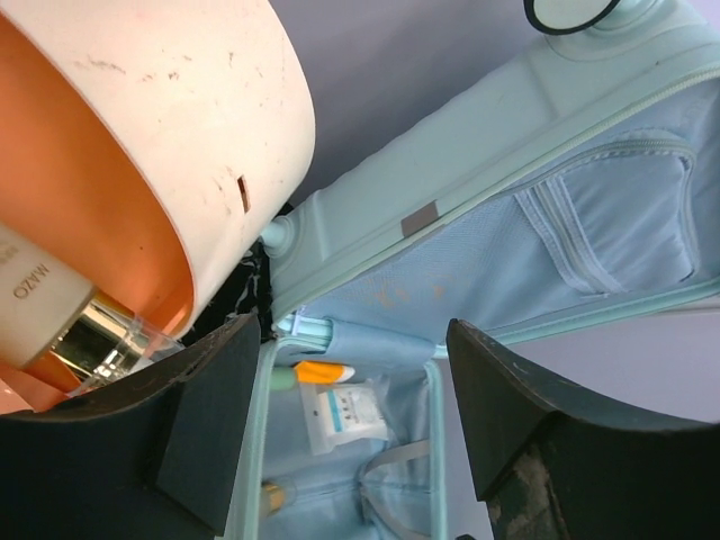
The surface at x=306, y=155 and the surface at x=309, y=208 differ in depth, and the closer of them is the surface at x=306, y=155.
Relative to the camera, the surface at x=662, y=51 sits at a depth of 241 mm.
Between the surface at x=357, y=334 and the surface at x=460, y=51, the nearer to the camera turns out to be the surface at x=460, y=51.
